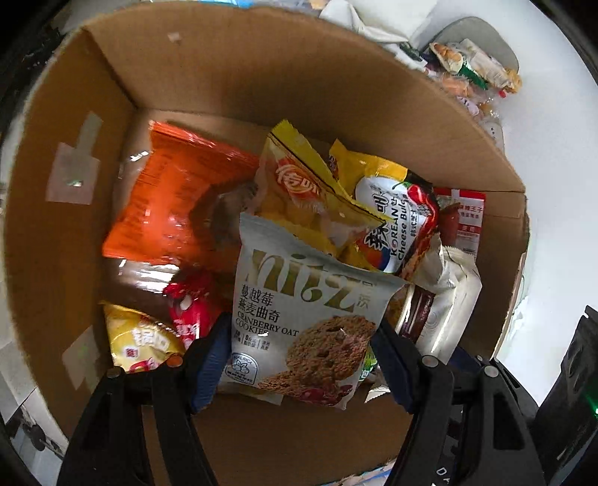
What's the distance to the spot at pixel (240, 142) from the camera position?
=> around 150 mm
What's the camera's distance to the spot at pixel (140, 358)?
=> around 118 mm
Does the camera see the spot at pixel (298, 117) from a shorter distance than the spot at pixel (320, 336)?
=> no
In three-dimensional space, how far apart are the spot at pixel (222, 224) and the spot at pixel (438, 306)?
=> around 148 mm
